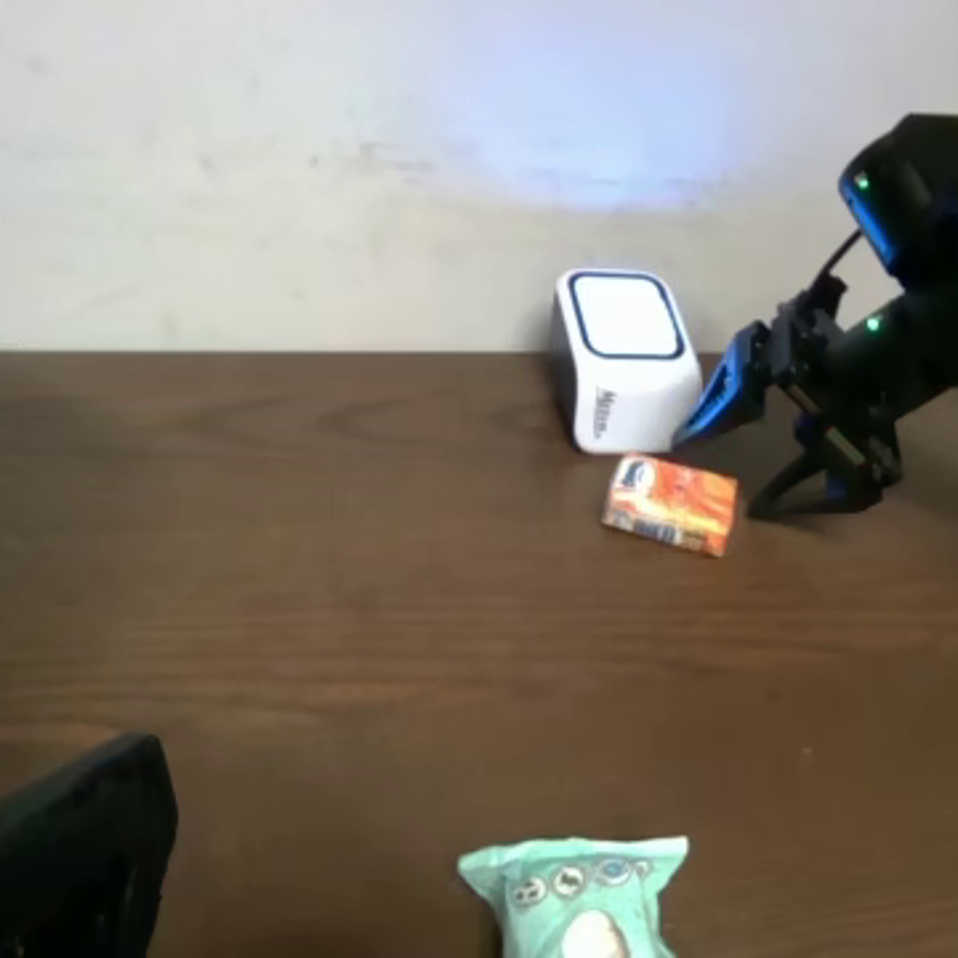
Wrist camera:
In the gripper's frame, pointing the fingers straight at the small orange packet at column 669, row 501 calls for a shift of 5.6 cm right and 17.3 cm down.
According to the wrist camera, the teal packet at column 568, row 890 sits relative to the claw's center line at 19.2 cm down.
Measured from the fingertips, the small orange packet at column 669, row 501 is 44.0 cm away.
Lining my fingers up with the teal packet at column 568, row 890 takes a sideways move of 0.3 cm left.
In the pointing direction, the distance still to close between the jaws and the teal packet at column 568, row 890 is 14.0 cm.
